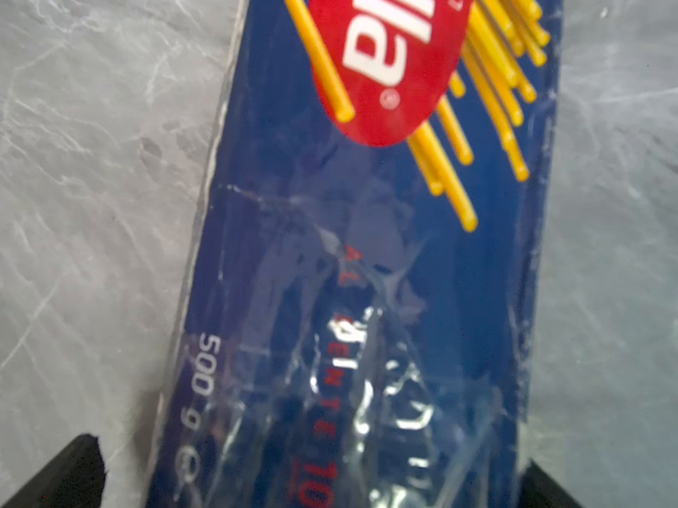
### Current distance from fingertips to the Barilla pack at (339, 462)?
~0.032 meters

